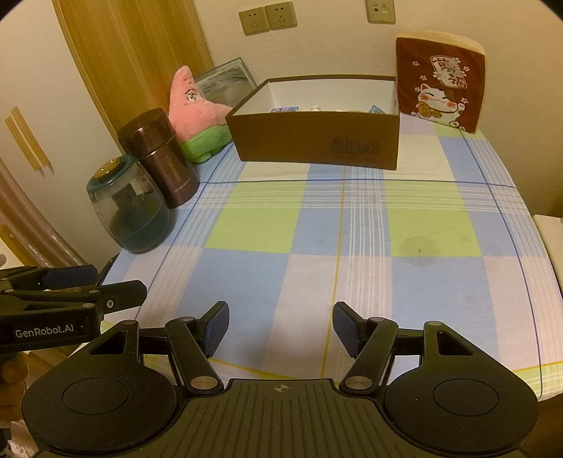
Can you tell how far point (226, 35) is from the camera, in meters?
0.635 meters.
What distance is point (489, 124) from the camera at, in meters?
0.626 meters.
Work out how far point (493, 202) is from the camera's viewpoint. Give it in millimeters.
359 millimeters.
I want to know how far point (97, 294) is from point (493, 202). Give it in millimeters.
559 millimeters.
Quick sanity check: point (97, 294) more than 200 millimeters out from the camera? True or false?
False.
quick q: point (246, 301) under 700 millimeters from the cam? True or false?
True.
